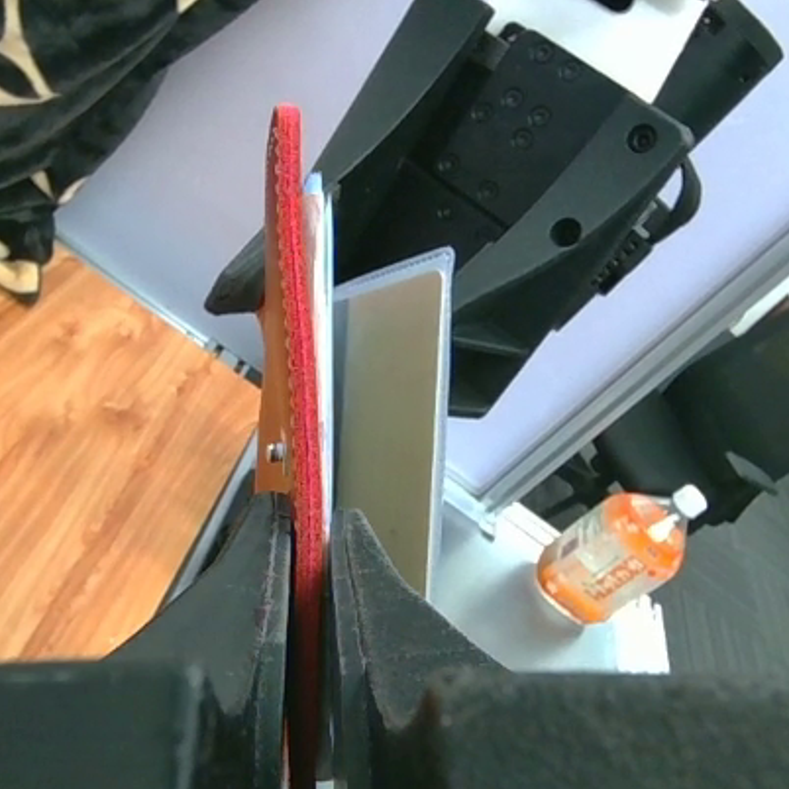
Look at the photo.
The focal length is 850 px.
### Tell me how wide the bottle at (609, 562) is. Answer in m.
0.106 meters or so.

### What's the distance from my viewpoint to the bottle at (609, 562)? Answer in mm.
About 917 millimeters from the camera.

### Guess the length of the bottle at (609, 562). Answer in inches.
Around 8.1 inches long.

